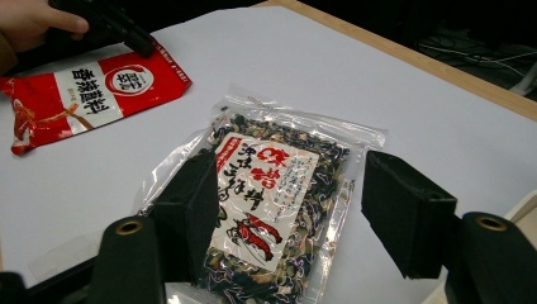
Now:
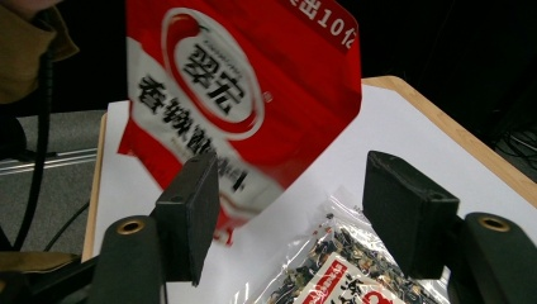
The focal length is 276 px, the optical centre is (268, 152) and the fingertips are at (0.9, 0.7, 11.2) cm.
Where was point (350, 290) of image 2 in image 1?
[246, 153]
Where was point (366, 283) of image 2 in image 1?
[260, 144]
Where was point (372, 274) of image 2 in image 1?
[266, 137]
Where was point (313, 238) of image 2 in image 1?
[210, 128]
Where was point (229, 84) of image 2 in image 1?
out of view
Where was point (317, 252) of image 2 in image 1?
[215, 137]
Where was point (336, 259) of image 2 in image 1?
[231, 135]
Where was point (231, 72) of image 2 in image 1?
out of view
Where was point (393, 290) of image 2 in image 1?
[283, 142]
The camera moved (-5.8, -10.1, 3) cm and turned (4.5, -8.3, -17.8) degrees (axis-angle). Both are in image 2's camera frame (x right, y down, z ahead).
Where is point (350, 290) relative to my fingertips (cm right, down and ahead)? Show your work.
Same point in image 1: (246, 153)
Lens distortion: small
Corrected for the turn = (246, 153) rotated by (-4.5, 8.3, 17.8) degrees = (283, 174)
Parallax in y = 174 - 290 = -116 px
Pixels from centre = 174 - 152 = 22 px
Depth = (focal length * move down - pixels from centre * move ahead) / parallax = (276 * (-10.1) - 22 * 3) / (-116) = (-2787.6 - 66) / (-116) = -2853.6 / (-116) = 24.6 cm
Right of the camera: about 7.4 cm
Down from the camera: about 12.4 cm
Offset = (right, down, depth) - fingertips = (7.4, 12.4, 24.6) - (0.9, 0.7, 11.2) = (6.5, 11.7, 13.4) cm
Is that point where the fingertips would close? no
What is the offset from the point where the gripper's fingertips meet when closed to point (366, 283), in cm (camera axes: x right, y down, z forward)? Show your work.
Same point in image 1: (260, 144)
Lens distortion: small
Corrected for the turn = (260, 144) rotated by (-4.5, 8.3, 17.8) degrees = (299, 170)
Parallax in y = 170 - 283 = -113 px
Pixels from centre = 170 - 152 = 18 px
Depth = (focal length * move down - pixels from centre * move ahead) / parallax = (276 * (-10.1) - 18 * 3) / (-113) = (-2787.6 - 54) / (-113) = -2841.6 / (-113) = 25.1 cm
Right of the camera = (x - centre x) * depth / focal length = (366 - 268) * 25.1 / 276 = 8.9 cm
Down from the camera = (y - centre y) * depth / focal length = (283 - 152) * 25.1 / 276 = 11.9 cm
Offset = (right, down, depth) - fingertips = (8.9, 11.9, 25.1) - (0.9, 0.7, 11.2) = (8.0, 11.2, 13.9) cm
Is that point where the fingertips would close? no
